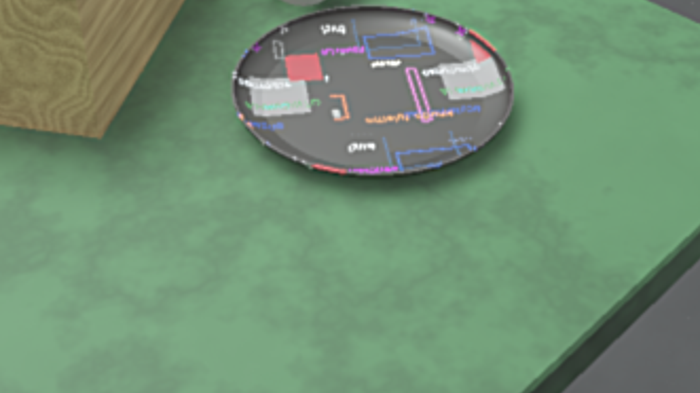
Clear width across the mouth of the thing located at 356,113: 6 in
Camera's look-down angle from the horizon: 42 degrees
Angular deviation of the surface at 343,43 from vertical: 88 degrees
